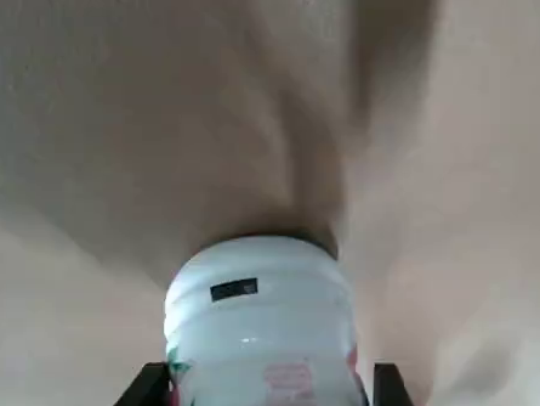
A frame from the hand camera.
pixel (379,62) depth value (centimeters) = 10.5
pixel (181,33) depth value (centimeters) = 9.5
depth to pixel (18,269) (centimeters) = 15.1
depth reading for pixel (535,224) (centimeters) = 16.7
less depth (pixel (462,111) vs pixel (509,4)) = pixel (509,4)
viewer distance to pixel (425,161) (centimeters) = 13.3
